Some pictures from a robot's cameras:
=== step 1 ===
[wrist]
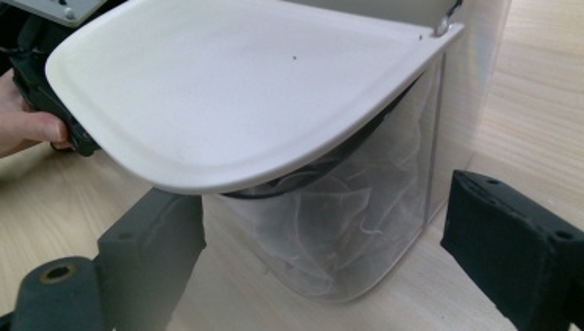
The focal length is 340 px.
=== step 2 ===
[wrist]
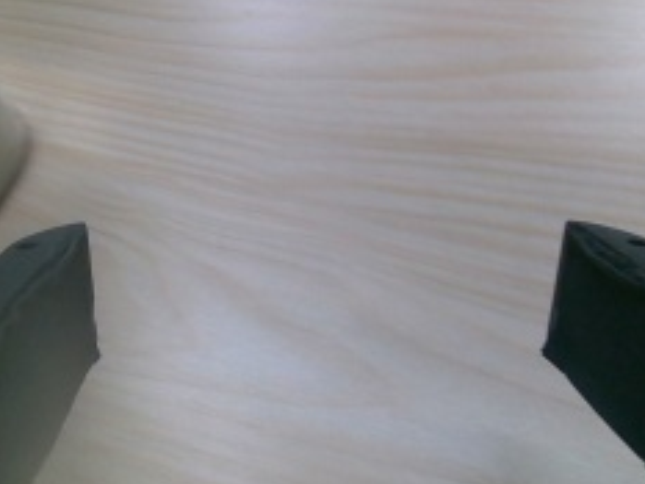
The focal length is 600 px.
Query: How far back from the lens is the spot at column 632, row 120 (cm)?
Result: 18.8 centimeters
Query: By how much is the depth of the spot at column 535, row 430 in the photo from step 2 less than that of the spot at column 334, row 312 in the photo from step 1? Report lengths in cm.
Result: 3.0 centimeters
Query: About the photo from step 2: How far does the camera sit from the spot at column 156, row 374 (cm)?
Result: 16.5 centimeters
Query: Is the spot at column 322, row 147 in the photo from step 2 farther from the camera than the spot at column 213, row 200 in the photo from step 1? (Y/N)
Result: N
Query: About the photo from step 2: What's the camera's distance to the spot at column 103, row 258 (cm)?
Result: 18.8 centimeters
